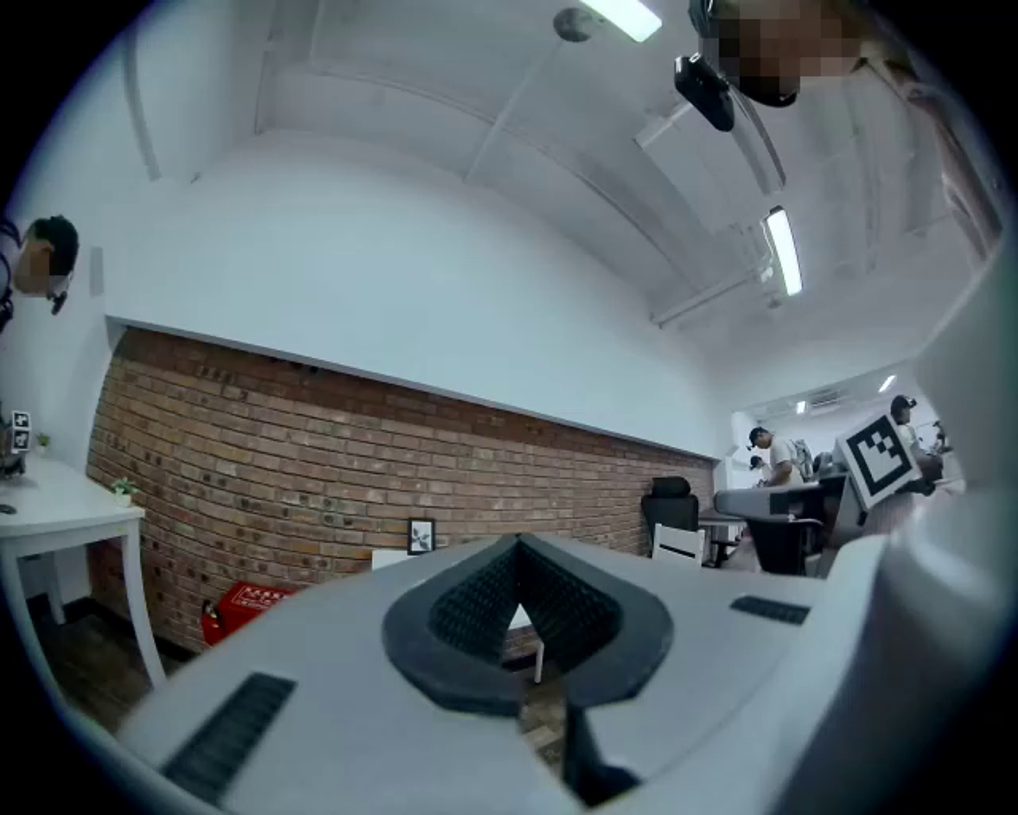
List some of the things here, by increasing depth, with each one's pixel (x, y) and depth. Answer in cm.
- white chair: [380, 557], 72.4 cm
- black picture frame: [414, 532], 86.3 cm
- white chair: [684, 548], 95.0 cm
- black office chair: [672, 502], 161.0 cm

